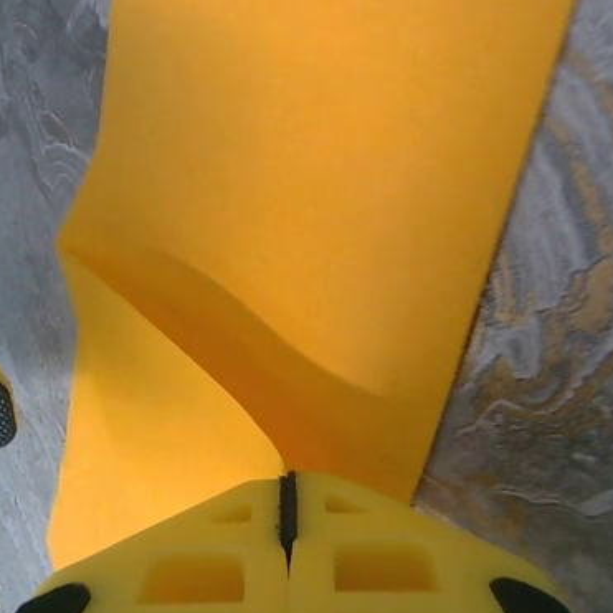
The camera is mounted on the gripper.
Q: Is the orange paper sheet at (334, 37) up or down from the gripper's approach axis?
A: up
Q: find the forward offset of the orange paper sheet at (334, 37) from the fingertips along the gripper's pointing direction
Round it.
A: 4 cm
